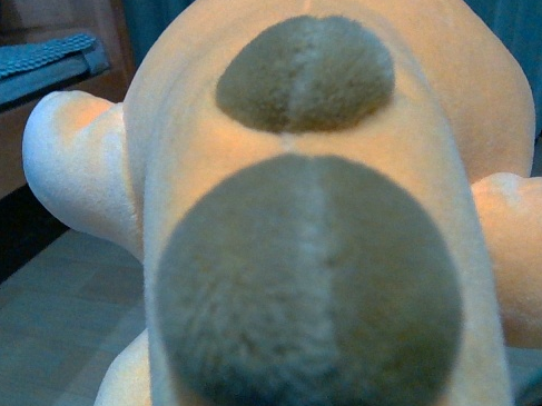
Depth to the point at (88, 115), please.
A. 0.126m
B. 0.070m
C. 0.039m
A

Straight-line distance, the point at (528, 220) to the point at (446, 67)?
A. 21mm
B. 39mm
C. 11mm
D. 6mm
B

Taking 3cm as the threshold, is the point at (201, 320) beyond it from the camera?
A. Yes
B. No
A

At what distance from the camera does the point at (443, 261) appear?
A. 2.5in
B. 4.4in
A

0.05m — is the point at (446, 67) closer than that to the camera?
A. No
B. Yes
A

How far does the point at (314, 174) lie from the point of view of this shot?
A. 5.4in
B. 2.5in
B

